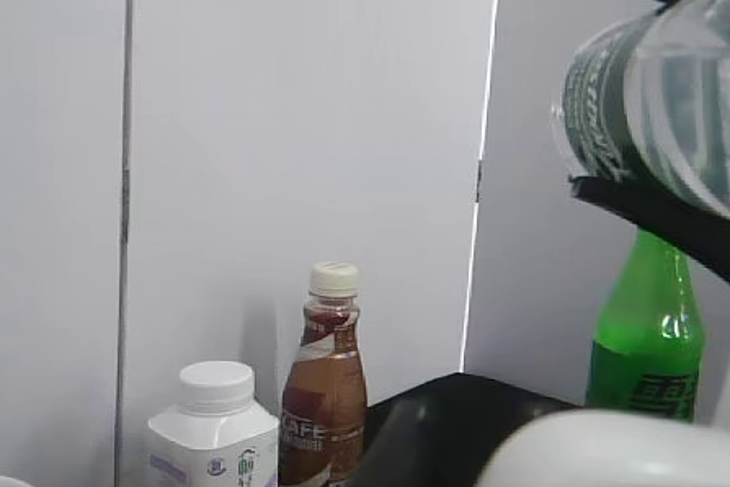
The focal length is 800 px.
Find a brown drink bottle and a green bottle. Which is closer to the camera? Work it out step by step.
Brown drink bottle: pixel (324, 384), depth ≈ 53.0 cm
Green bottle: pixel (644, 344), depth ≈ 44.5 cm
Depths: 44.5 < 53.0
Answer: green bottle
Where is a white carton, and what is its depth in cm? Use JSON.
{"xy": [211, 484], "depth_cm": 41.3}
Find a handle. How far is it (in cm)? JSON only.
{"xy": [621, 484], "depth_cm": 7.9}
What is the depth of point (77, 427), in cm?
47.6
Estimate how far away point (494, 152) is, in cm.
83.2
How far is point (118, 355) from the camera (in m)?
0.492
